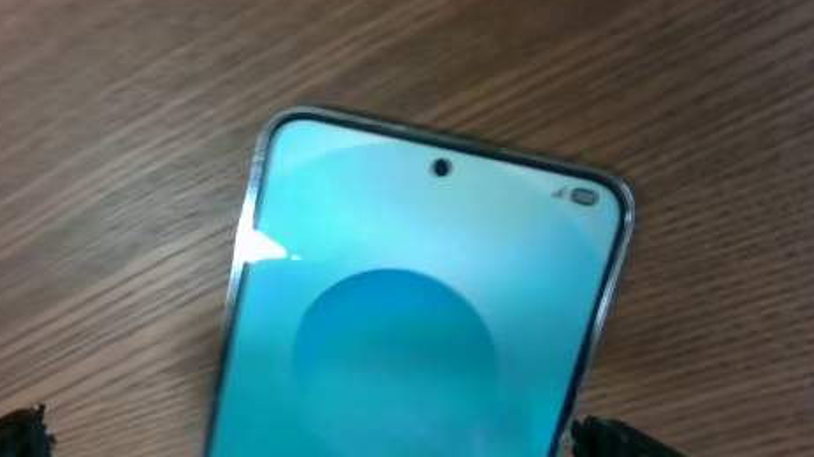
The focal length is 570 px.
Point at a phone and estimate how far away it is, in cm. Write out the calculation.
Location: (433, 245)
Endpoints: (227, 326), (574, 395)
Size in pixels = √((574 - 227)² + (395 - 326)²) = 354 px
Physical size ≈ 7.1 cm
Distance from the camera = focal length × physical size / size in pixels = 570 × 7.1 / 354 = 11.4 cm
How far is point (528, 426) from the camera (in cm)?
11.2
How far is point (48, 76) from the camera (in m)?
0.13
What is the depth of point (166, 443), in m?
0.14
